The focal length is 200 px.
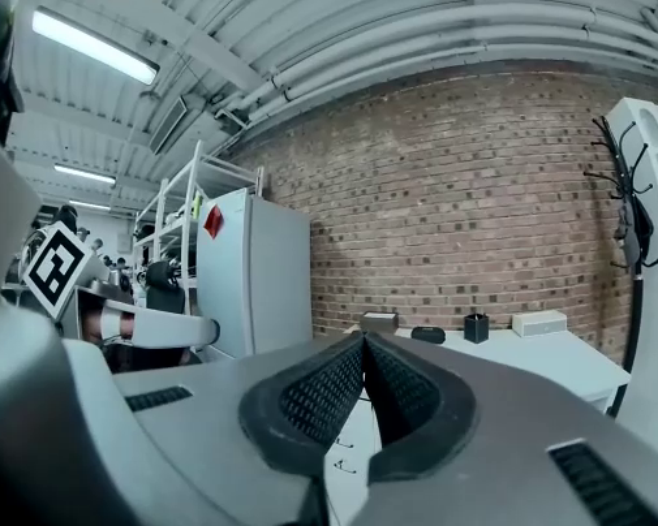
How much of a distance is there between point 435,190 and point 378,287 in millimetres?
677

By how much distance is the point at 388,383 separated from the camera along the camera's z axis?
0.089 m

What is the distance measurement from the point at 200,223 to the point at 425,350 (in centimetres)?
138.0

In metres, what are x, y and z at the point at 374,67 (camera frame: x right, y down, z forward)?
(0.260, -1.370, 0.953)

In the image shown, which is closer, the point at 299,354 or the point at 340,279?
the point at 299,354

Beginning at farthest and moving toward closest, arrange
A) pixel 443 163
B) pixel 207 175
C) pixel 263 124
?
pixel 263 124, pixel 207 175, pixel 443 163

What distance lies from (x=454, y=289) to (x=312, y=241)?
39.16 inches

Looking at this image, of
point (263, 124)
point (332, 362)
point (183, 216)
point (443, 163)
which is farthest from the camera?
point (263, 124)

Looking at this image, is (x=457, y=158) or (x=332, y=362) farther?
(x=457, y=158)

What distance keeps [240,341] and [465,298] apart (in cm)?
118.3

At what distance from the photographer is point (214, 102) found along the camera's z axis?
61.09 inches

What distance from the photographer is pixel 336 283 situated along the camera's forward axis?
1.338m

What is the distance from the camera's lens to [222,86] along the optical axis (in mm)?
1443

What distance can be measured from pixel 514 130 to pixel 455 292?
104.2 centimetres

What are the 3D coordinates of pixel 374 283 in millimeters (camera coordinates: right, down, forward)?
(278, 129, 1194)

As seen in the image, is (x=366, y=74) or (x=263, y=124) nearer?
(x=366, y=74)

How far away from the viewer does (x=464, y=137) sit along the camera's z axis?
0.839 m

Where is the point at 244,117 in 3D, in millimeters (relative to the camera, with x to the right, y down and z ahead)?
(-881, -1355, 1571)

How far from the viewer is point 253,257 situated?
3.190 feet

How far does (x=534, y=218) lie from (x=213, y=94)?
292.7 cm

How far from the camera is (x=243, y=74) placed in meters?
1.197

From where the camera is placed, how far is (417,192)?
1023 mm

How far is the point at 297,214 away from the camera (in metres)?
1.249
